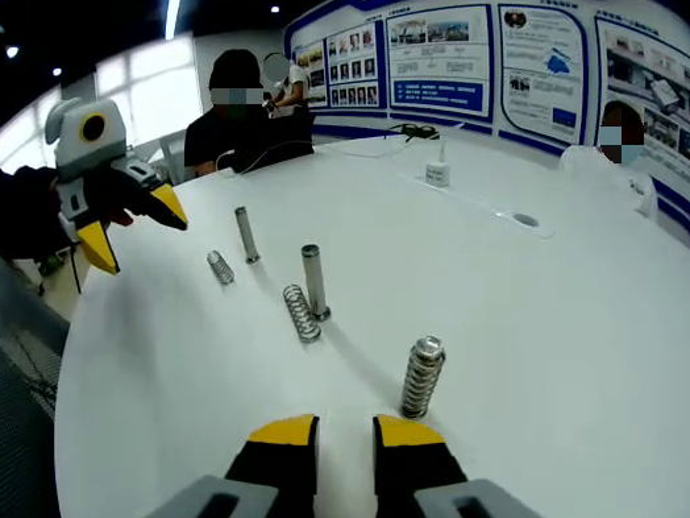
How far is the loose spring located at (x=300, y=313) located from point (x=580, y=285)? -> around 0.279 meters
I want the one farther from the camera, point (x=387, y=61) or the loose spring located at (x=300, y=313). -> point (x=387, y=61)
Depth to point (x=580, y=285), please. -> around 0.213 meters
camera to point (x=469, y=434) longer than camera to point (x=518, y=83)? Answer yes or no. -> no
Let me know the depth of point (x=485, y=228). -> around 0.314 meters
Out of point (x=170, y=79) and point (x=208, y=414), which is closer in? -> point (x=208, y=414)
